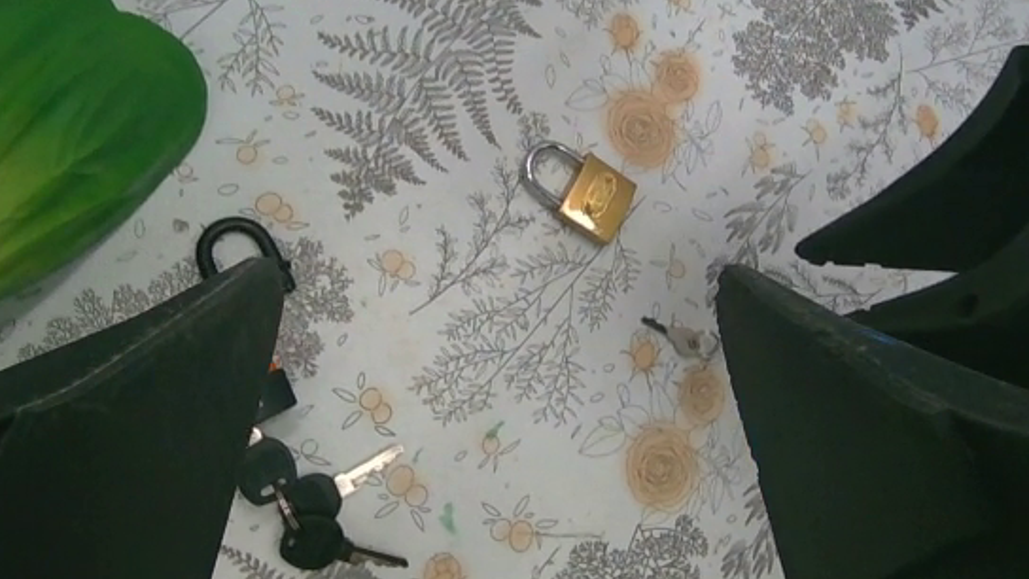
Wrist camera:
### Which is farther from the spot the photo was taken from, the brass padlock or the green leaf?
brass padlock

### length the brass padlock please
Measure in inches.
2.3

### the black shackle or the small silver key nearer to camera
black shackle

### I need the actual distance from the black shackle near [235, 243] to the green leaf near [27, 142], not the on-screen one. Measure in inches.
3.7

